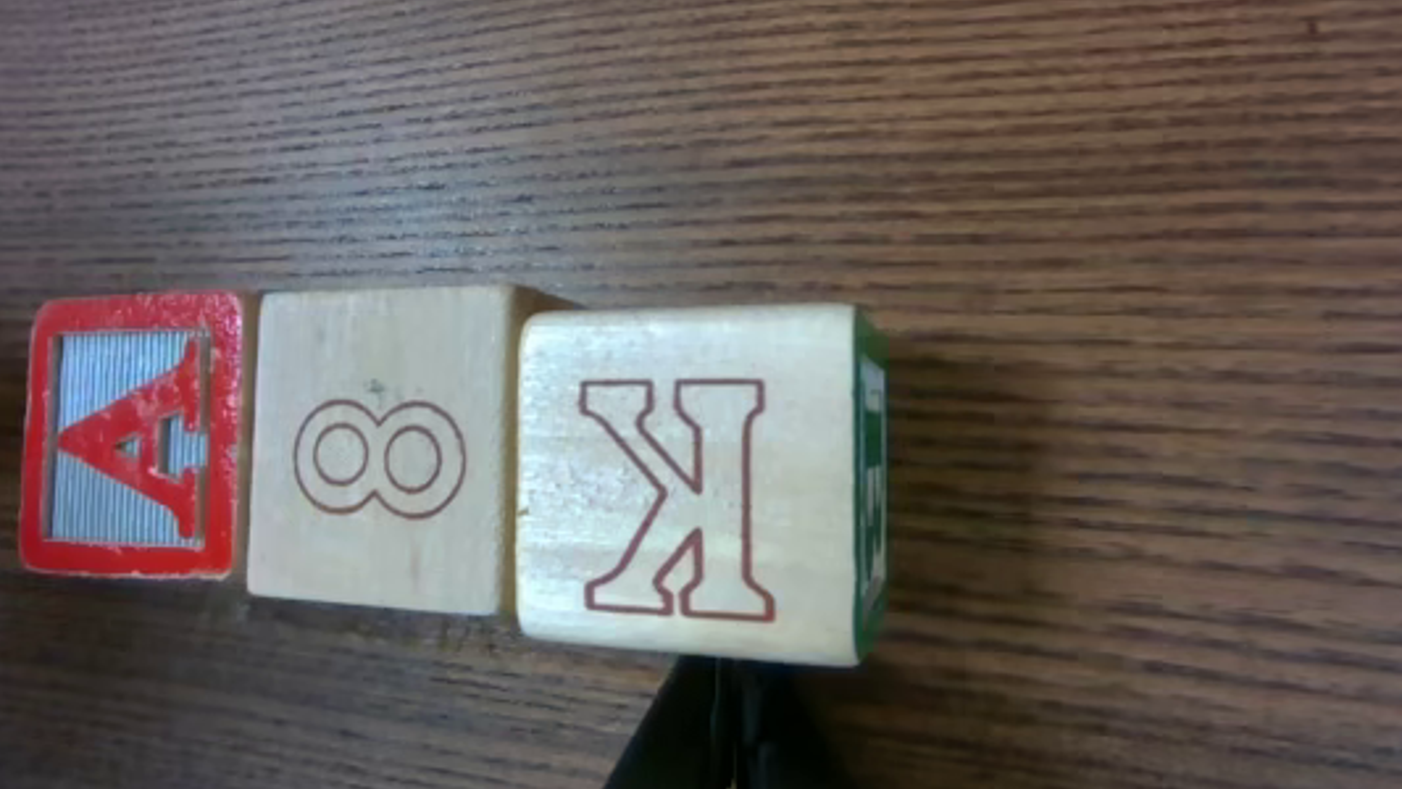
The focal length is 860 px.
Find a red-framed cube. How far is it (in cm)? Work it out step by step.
Location: (138, 356)
Opposite edges: (128, 574), (142, 296)
Size in pixels = √((142 - 128)² + (574 - 296)²) = 278 px
Real size ≈ 2.9 cm
Distance = focal length · real size / size in pixels = 860 · 2.9 / 278 = 9.0 cm
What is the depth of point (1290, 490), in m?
0.084
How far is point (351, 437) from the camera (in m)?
0.080
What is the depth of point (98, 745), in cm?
12.4
